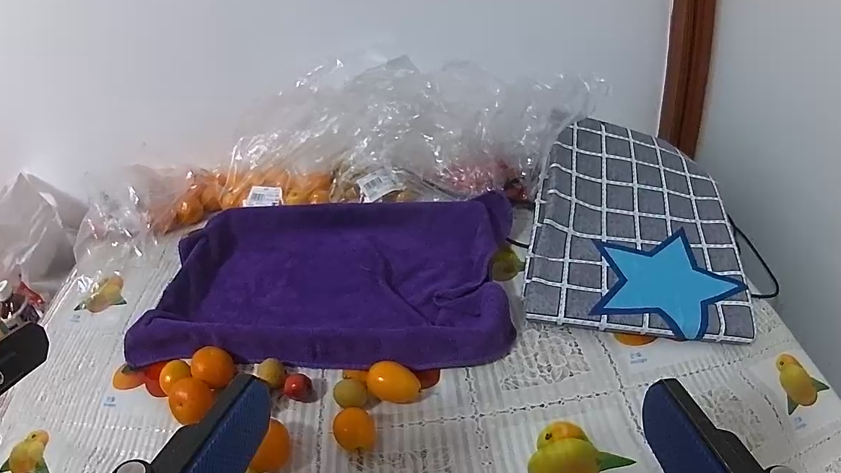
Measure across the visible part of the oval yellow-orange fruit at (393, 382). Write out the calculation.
True size ≈ 4.3 cm
Edge pixels: (365, 379), (420, 386)
Size in the image = sqrt((420 - 365)^2 + (386 - 379)^2) = 55 px
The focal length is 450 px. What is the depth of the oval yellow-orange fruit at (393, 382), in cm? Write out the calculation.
Depth = focal length * true size / size in the image = 450 * 4.3 / 55 = 35.2 cm
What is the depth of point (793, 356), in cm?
34.7
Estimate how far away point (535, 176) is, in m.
0.514
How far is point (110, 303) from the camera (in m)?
0.422
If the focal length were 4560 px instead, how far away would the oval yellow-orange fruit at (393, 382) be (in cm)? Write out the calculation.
Depth = focal length * true size / size in the image = 4560 * 4.3 / 55 = 356.5 cm
